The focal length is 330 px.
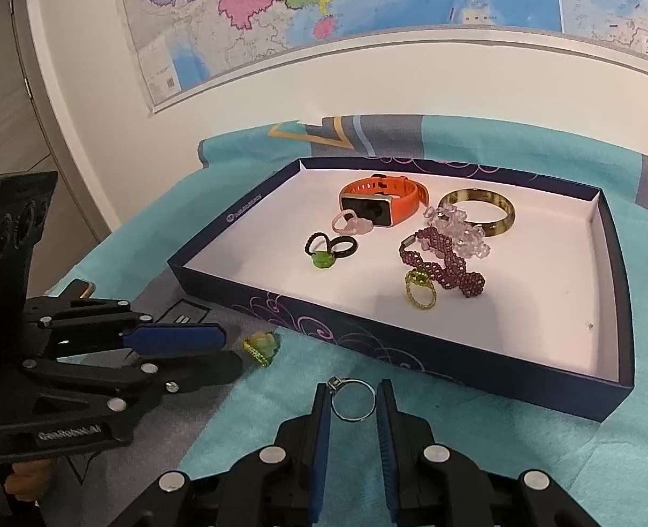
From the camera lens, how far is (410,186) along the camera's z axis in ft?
0.878

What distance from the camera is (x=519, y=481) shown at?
5.4cm

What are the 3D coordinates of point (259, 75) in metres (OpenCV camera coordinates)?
(-0.104, -0.295, 0.446)

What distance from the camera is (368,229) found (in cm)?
24.9

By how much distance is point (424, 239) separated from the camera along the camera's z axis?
0.707 ft

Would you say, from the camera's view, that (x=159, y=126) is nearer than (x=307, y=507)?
No

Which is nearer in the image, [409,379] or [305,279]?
[409,379]

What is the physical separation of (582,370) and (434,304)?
92 mm

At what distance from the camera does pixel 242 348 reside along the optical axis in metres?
0.190

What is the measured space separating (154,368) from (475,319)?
6.40 inches

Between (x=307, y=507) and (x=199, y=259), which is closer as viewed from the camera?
(x=307, y=507)

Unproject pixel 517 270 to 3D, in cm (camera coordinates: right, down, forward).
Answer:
(12.1, 0.1, 18.2)

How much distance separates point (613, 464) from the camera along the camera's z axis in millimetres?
77

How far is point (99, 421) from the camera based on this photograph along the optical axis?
0.281 feet

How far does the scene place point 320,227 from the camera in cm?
27.2

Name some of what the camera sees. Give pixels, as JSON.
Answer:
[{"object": "silver ring", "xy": [353, 400]}]

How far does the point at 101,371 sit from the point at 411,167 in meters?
0.275

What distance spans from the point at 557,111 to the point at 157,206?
0.543 meters
